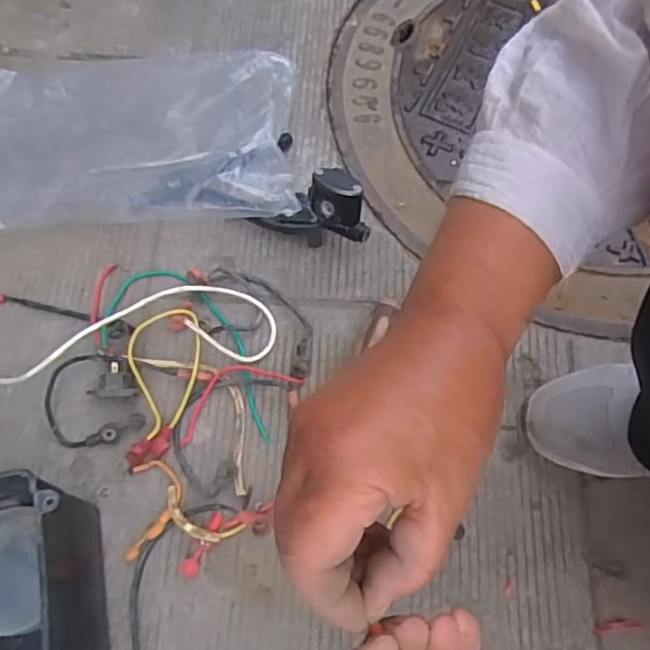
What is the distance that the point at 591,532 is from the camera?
0.484 metres

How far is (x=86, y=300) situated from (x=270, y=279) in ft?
0.575

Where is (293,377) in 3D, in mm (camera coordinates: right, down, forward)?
(-27, 47, 529)

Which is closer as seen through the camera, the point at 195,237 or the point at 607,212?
the point at 607,212

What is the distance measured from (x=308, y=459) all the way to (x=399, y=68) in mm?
621

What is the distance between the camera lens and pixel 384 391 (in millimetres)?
211

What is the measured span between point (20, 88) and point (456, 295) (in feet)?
1.915

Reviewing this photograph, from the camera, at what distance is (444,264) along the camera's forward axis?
0.252 meters

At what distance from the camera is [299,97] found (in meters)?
0.682

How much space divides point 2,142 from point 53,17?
24.0 cm

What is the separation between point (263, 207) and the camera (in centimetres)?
54.1

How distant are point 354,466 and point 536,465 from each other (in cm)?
36.4

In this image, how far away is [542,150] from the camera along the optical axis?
0.251m

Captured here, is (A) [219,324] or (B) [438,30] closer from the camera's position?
(A) [219,324]

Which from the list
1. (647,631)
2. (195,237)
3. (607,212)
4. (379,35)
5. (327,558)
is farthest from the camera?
(379,35)

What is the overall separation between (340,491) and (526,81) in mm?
192

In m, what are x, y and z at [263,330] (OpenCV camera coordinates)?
(-0.057, 0.005, 0.556)

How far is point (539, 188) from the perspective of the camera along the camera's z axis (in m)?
0.247

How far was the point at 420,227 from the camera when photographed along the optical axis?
2.001 feet

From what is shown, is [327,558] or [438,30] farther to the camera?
[438,30]

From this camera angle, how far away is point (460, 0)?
2.527 feet

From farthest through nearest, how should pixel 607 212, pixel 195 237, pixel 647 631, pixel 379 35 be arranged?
pixel 379 35 → pixel 195 237 → pixel 647 631 → pixel 607 212

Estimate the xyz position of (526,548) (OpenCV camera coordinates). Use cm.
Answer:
(16.5, 18.3, 47.7)
